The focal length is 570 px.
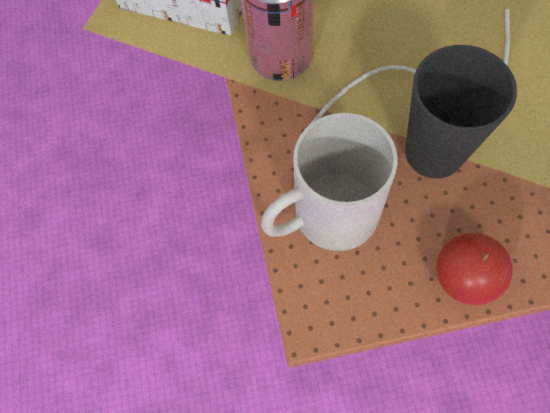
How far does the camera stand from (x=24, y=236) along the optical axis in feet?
4.380

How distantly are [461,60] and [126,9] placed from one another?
1.215 feet

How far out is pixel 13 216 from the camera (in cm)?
135.5

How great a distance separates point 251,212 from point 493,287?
903mm

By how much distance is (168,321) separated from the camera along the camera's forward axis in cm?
124.4

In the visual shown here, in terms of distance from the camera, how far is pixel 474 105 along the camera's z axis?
50.7 centimetres

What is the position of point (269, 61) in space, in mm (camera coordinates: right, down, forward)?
(-5, -142, 559)

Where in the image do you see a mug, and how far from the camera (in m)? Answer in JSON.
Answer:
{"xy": [338, 174], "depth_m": 0.548}

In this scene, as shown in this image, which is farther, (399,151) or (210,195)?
(210,195)

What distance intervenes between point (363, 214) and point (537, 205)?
0.193 metres

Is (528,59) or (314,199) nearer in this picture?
(314,199)

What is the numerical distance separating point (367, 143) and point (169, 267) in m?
0.894

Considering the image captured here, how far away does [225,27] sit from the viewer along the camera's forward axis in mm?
605

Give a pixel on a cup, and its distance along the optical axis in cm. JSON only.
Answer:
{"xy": [457, 101], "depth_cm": 51.7}

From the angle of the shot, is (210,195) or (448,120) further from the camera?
(210,195)

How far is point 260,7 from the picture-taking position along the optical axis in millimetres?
490

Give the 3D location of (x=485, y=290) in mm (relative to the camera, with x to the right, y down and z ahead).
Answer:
(167, 67, 457)

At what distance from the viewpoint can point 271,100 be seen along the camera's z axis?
58.6 centimetres

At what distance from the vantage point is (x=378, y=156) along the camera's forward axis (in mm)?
475
